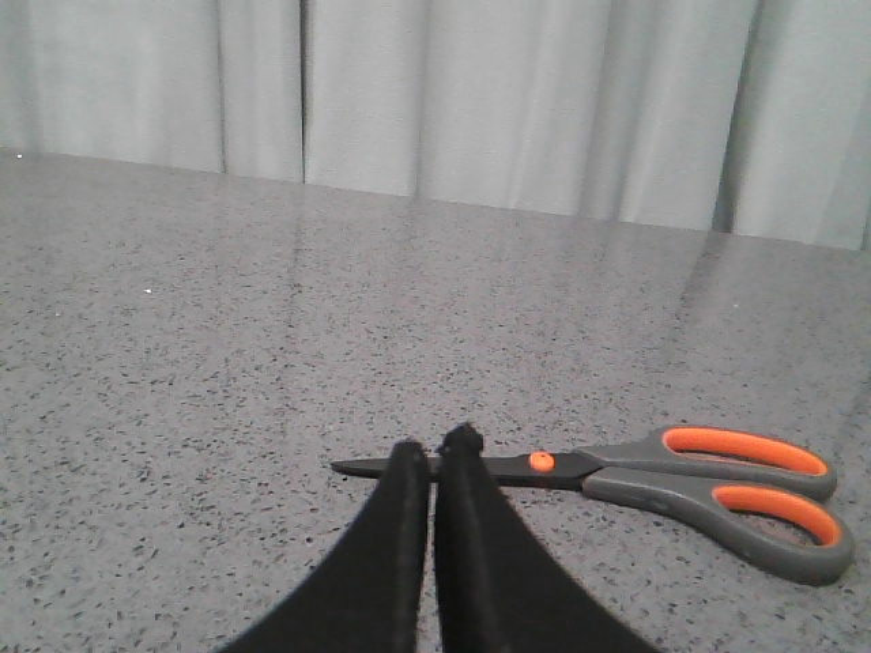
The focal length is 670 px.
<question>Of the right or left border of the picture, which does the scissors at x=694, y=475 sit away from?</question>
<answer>Left.</answer>
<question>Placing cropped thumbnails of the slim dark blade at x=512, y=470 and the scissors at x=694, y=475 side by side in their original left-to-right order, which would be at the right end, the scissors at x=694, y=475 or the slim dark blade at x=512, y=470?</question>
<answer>The scissors.</answer>
